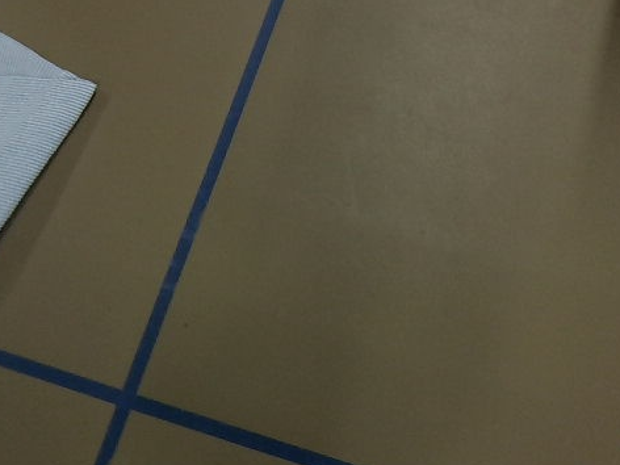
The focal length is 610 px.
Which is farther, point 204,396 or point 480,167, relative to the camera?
point 480,167

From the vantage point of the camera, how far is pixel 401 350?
1.329 feet

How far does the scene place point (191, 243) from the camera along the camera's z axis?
42.5cm

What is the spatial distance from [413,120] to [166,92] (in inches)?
7.30

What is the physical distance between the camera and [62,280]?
42.1 cm

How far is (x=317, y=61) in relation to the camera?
457 millimetres

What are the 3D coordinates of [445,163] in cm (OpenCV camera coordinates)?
(9.7, -5.0, 43.6)

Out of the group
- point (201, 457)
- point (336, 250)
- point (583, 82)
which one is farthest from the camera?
point (583, 82)

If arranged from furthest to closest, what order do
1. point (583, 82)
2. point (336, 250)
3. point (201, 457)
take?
point (583, 82) → point (336, 250) → point (201, 457)

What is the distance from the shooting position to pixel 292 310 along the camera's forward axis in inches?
16.24

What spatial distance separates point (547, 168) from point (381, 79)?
0.136 m

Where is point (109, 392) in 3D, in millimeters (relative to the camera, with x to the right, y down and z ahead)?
(-132, 105, 402)

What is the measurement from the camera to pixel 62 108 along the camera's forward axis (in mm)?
443

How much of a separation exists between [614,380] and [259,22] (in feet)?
1.169

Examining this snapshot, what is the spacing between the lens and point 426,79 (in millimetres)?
452

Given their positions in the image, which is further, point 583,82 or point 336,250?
point 583,82

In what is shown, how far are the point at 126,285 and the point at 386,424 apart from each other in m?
0.198

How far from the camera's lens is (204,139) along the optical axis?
17.47 inches

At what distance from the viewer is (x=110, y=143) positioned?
0.445m

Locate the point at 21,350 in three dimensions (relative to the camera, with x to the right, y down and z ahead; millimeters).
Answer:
(-194, 79, 409)

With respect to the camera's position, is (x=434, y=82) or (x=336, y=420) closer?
(x=336, y=420)

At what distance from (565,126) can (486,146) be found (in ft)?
0.196

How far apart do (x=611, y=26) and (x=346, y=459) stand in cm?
37.1
